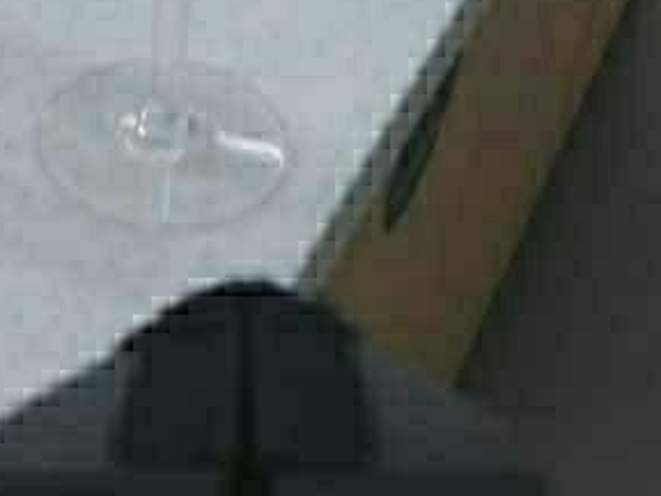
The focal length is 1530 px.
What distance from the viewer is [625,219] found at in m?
1.76

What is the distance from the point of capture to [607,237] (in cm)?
173.6

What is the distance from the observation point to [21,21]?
46.1 cm

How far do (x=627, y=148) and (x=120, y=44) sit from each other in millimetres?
1466

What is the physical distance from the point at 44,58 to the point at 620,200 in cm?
140.2

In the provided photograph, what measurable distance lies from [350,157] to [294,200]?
0.085ft

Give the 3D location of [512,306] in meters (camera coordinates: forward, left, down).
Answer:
(1.635, -0.195, 0.063)

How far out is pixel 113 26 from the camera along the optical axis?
18.26 inches

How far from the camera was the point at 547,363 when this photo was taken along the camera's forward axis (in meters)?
1.58

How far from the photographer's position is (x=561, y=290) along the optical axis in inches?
65.41

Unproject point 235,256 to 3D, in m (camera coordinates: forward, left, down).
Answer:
(0.395, 0.025, 0.002)

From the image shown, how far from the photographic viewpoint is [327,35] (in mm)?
472

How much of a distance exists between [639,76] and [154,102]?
161.0 centimetres

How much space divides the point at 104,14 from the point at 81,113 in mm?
52

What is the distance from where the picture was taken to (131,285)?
1.253 ft

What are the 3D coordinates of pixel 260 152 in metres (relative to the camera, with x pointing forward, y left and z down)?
(0.426, 0.020, -0.027)

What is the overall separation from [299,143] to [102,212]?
0.210ft

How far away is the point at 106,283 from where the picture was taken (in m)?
0.38
